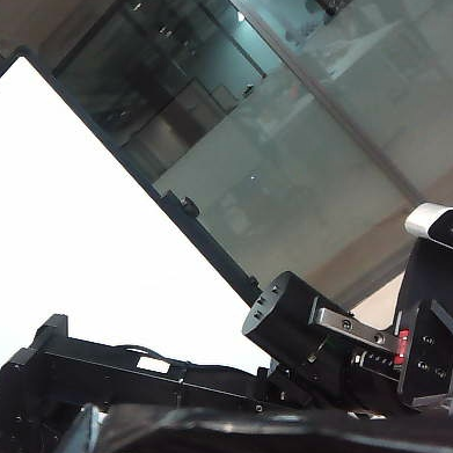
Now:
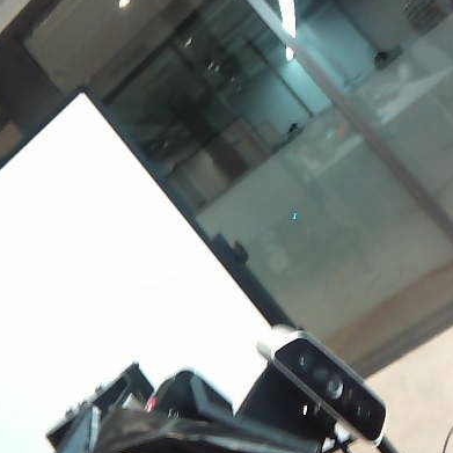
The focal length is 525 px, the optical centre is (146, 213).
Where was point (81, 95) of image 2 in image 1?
[21, 60]
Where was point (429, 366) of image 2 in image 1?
[384, 313]
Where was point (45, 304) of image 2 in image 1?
[3, 275]
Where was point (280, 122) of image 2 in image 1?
[235, 84]
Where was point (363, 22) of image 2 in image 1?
out of view
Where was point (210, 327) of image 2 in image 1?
[169, 286]
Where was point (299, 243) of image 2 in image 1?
[257, 204]
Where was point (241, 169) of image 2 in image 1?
[198, 134]
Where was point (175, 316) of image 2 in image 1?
[134, 278]
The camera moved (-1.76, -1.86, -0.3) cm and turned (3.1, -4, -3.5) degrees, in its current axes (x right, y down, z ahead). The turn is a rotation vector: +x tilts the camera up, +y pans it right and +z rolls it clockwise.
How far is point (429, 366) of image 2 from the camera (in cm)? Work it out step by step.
Same point in image 1: (384, 313)
Lens distortion: small
With the camera's turn undone = (384, 313) rotated by (-3.1, 4, 3.5) degrees = (425, 363)
Parallax in x = 425 - 429 = -4 px, too small to triangulate
Estimated depth ≈ 239.6 cm
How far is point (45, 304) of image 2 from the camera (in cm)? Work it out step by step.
Same point in image 1: (3, 275)
Lens distortion: small
With the camera's turn undone = (3, 275) rotated by (-3.1, 4, 3.5) degrees = (36, 295)
Parallax in x = 36 - 45 = -9 px, too small to triangulate
Estimated depth ≈ 114.0 cm
